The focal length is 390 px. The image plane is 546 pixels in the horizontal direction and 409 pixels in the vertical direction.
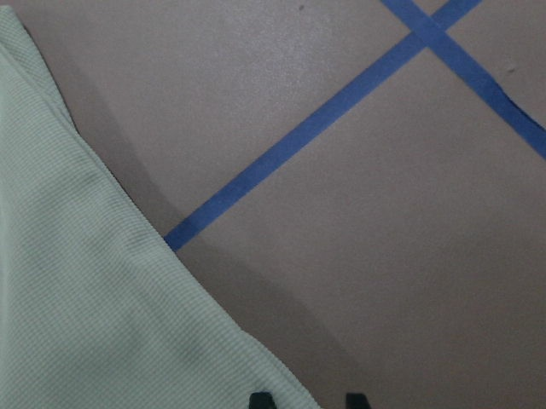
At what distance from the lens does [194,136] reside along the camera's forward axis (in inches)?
7.83

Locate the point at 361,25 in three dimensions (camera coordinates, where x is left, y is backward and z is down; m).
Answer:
(-0.042, -0.189, -0.085)

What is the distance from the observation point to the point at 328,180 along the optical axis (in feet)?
0.591

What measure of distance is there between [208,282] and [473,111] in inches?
5.54

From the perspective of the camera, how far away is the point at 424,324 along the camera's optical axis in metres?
0.162

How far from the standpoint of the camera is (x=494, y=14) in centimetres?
17.6

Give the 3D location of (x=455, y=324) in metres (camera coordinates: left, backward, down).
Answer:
(-0.073, -0.159, 0.049)

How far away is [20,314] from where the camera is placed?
0.178 metres

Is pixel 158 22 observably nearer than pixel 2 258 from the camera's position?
No

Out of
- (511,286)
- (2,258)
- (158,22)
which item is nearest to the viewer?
(511,286)

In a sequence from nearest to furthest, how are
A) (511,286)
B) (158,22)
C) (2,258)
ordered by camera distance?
(511,286) < (2,258) < (158,22)

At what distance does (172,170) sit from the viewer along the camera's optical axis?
0.199 metres

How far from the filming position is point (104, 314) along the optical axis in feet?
0.580

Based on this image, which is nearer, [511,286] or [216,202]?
[511,286]

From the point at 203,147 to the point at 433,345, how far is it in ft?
0.448

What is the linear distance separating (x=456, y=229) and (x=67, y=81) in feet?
0.710

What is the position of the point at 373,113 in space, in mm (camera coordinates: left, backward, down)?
(-45, -181, -41)

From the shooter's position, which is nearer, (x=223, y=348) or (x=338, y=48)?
(x=223, y=348)

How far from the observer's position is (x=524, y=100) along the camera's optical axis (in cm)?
16.7

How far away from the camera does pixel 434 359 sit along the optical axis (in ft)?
0.522

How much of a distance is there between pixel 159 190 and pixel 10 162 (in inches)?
2.98

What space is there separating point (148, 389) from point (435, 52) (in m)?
0.198

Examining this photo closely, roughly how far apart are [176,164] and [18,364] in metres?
0.114
